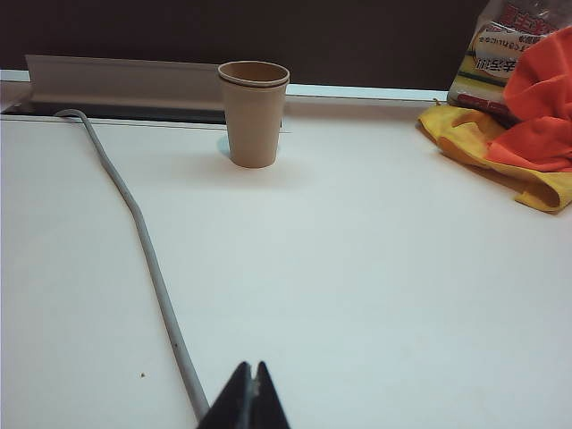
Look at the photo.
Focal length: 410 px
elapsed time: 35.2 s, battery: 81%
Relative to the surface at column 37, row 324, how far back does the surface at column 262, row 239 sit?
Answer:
3.5 inches.
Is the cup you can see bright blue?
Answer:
No, the cup is a light brown or tan colour.
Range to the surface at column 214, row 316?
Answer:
10.9 inches.
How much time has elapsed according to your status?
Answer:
My status gives an elapsed time of 35.2 s.
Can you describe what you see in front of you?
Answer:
I see a white surface with a brown cup near the back, a long grey cable or tube on the left, and yellow and orange-red cloths beside a printed packet on the right, with dark gripper tips at the bottom.
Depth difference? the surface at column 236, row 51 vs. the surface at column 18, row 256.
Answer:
12.1 inches.
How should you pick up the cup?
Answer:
I should grip it gently around its sides and keep it upright, so it isn't crushed or tipped over.
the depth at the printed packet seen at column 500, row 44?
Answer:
21.0 inches.
